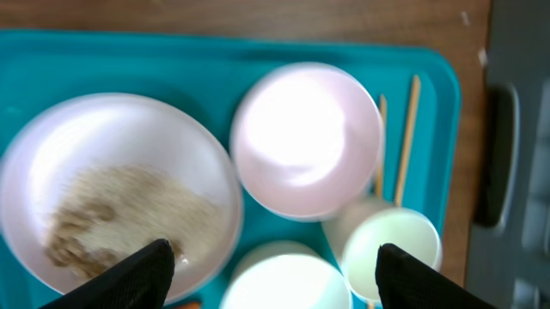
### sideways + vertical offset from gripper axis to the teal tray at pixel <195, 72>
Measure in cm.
left 6.7 cm; up 3.2 cm

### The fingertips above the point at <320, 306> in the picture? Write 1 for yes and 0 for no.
1

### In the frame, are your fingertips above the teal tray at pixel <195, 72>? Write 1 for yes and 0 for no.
0

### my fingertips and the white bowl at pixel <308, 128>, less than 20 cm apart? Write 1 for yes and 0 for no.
1

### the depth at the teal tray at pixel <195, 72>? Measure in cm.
23.3 cm

